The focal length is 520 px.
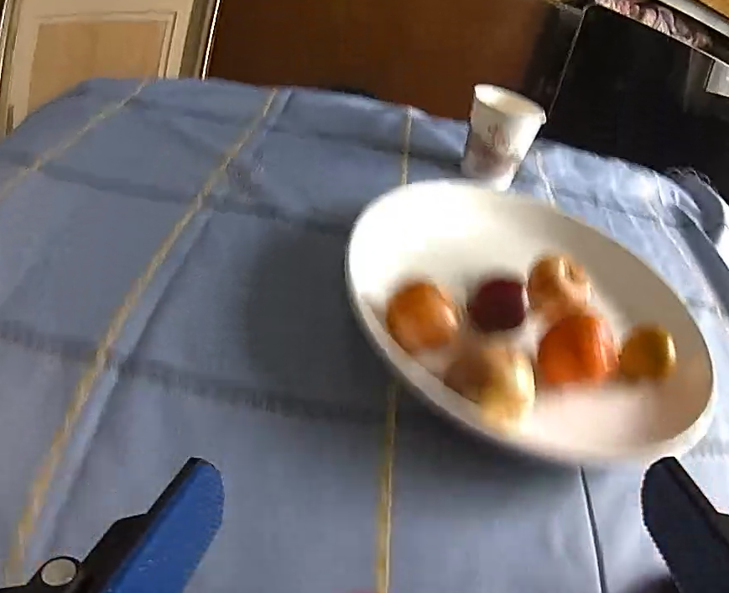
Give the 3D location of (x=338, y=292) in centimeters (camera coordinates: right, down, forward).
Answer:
(-1.6, -0.2, 32.5)

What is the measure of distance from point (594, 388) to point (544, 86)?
1.121m

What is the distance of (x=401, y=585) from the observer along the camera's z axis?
0.190 metres

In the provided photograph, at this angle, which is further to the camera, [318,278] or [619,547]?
[318,278]

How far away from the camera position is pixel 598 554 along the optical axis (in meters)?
0.210

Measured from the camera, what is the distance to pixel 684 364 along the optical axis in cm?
30.0

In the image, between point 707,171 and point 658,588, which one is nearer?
point 658,588

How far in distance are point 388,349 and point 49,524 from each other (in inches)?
7.10

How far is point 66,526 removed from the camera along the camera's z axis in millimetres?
180

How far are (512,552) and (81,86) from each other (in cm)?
61.2

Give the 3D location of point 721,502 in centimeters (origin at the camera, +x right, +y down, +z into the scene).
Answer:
(21.5, 12.6, 24.1)

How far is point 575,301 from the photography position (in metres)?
0.317

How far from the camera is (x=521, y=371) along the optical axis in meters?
0.237

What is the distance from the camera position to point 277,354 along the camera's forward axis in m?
0.277

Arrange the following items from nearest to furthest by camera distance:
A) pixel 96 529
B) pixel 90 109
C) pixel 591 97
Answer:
pixel 96 529
pixel 90 109
pixel 591 97

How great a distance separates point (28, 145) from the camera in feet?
1.261

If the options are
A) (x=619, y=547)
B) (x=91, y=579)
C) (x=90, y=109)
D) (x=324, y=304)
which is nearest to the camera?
(x=91, y=579)

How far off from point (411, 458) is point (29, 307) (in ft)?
0.777

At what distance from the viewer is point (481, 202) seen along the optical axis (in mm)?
394

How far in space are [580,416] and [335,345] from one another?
14.7cm

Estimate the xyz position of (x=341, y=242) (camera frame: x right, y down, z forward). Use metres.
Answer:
(-0.017, -0.038, 0.367)

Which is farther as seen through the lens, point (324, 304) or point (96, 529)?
point (324, 304)

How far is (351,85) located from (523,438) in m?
1.170
